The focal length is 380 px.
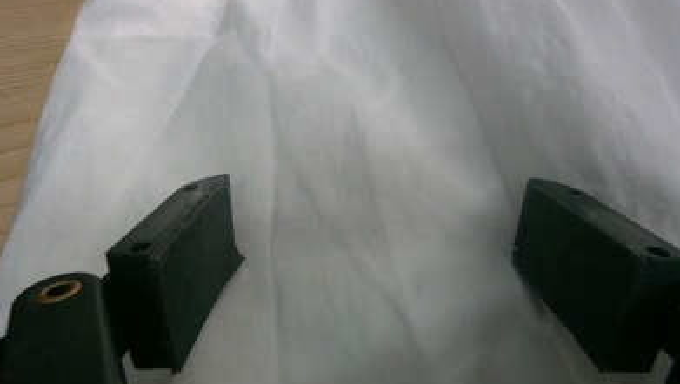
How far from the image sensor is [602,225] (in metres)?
0.07

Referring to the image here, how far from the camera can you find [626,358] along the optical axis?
0.07 m

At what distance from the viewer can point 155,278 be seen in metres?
0.07

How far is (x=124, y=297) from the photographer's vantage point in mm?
68

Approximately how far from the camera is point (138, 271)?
66mm

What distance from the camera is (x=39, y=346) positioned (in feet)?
0.17

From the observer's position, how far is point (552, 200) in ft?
0.28

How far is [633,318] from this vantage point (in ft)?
0.23
